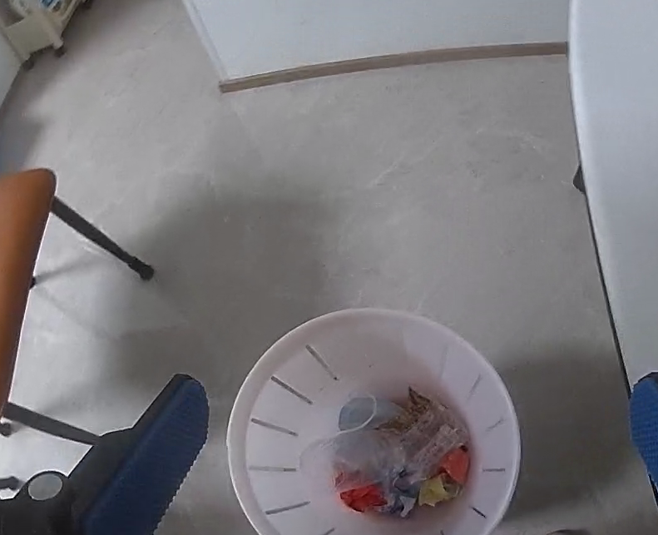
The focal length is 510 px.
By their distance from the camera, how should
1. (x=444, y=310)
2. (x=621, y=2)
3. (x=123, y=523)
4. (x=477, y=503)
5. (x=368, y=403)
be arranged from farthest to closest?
(x=444, y=310), (x=368, y=403), (x=477, y=503), (x=621, y=2), (x=123, y=523)

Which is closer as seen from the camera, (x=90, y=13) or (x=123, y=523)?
(x=123, y=523)

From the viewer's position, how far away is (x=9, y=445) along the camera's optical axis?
110.5 centimetres

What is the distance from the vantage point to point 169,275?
1165mm

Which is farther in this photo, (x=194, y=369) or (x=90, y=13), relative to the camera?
(x=90, y=13)

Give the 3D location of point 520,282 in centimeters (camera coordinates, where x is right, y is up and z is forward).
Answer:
(37.7, -3.2, 97.0)

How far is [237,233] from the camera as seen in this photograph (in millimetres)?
1167

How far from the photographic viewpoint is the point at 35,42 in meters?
1.680

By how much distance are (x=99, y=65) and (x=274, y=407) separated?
5.224 feet

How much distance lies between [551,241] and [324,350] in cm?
68.0

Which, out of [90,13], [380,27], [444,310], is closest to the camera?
[444,310]

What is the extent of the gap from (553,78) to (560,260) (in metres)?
0.522

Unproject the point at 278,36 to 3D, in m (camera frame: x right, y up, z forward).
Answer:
(-0.145, 0.581, 1.212)

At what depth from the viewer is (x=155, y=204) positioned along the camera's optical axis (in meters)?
1.263

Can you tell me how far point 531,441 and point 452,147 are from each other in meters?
0.670

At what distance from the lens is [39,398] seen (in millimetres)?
1125

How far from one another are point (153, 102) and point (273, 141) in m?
0.469

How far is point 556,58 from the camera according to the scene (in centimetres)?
118.7

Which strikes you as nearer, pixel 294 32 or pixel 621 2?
pixel 621 2

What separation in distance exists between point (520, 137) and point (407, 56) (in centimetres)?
38.0

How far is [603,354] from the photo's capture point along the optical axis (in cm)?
86.8

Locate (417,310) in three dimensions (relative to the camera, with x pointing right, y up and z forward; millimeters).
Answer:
(172, -85, 998)

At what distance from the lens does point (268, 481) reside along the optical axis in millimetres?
468
